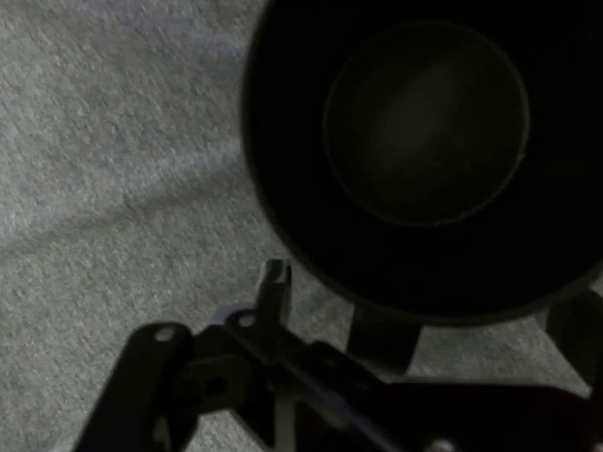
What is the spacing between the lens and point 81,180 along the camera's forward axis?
216 millimetres

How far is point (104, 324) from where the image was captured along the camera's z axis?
0.23 metres

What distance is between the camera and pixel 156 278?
0.21 meters

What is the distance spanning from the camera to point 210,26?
192mm

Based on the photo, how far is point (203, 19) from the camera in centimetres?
19.2

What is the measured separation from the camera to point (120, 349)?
0.23m

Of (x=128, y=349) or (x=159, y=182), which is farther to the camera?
(x=159, y=182)

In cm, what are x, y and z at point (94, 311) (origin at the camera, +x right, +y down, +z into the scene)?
(-9.7, 4.0, 22.5)

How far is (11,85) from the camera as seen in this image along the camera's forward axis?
0.708ft

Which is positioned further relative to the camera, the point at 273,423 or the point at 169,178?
the point at 169,178

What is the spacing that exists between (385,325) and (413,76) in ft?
0.29

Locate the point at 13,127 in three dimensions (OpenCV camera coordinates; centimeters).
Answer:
(-13.0, -4.5, 21.9)

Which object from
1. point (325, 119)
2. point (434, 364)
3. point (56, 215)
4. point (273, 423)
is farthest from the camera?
point (56, 215)

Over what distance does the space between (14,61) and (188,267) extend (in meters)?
0.12

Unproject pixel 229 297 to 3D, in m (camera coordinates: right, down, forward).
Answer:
(-0.032, 0.032, 0.209)

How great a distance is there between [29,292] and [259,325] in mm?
168

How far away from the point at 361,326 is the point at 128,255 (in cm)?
14.2

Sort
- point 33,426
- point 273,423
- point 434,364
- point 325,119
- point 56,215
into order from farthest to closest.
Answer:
1. point 33,426
2. point 56,215
3. point 434,364
4. point 325,119
5. point 273,423

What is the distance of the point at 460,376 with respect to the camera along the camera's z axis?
0.19 m

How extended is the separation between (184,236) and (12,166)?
8.8cm

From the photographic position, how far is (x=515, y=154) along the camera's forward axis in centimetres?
14.7

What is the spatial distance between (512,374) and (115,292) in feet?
0.59

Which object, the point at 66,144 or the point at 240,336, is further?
the point at 66,144
